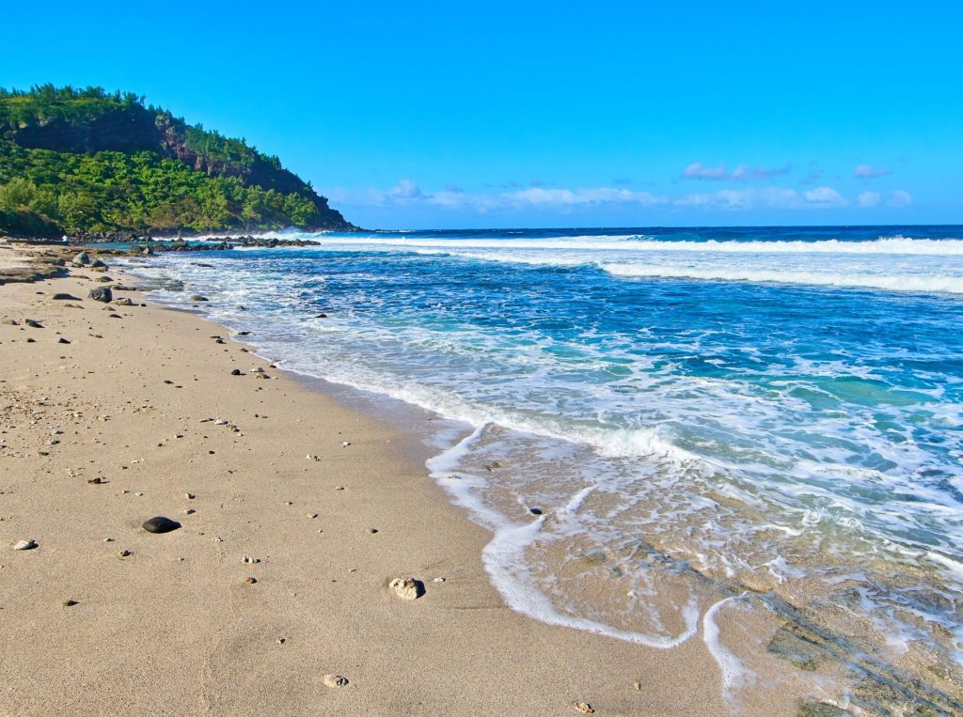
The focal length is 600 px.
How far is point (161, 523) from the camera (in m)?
3.502
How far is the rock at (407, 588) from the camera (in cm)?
306.8
